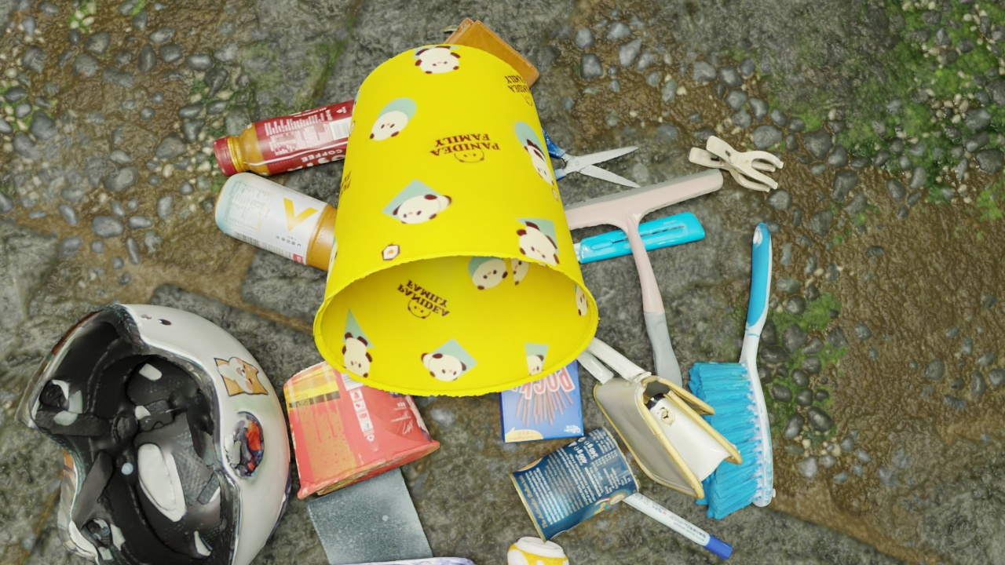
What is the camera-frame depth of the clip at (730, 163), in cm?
81.3
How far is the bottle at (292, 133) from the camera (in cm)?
75.9
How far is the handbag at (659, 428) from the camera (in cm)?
70.4
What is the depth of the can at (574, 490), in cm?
72.8
